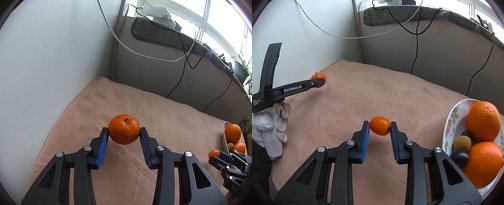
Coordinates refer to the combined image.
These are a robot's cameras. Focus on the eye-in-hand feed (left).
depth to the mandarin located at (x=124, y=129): 0.104 m
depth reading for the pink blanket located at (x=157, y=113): 0.198 m
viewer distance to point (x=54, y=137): 0.113 m
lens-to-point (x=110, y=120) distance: 0.165 m
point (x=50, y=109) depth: 0.110 m
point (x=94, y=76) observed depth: 0.248 m
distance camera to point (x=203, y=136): 0.173 m
